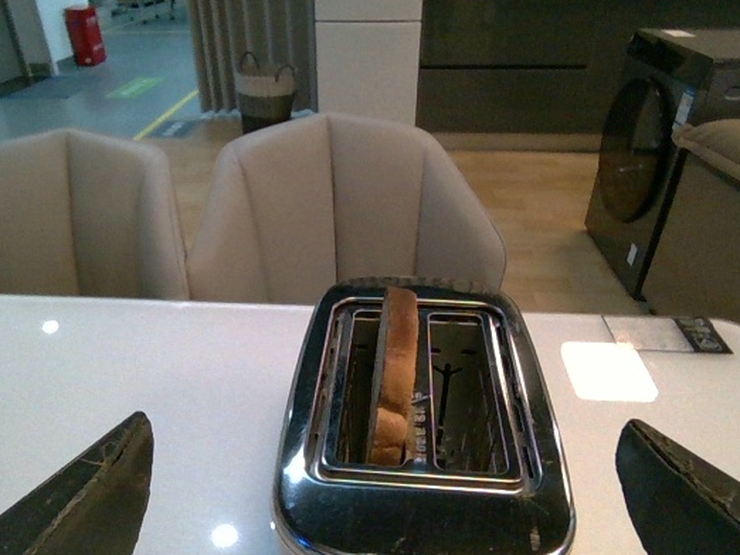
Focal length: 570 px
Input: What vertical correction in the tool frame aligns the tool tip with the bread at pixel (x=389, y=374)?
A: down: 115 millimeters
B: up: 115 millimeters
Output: A
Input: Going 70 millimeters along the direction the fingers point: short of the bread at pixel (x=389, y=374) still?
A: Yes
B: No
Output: A
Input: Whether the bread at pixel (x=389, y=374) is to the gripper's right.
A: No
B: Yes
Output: B
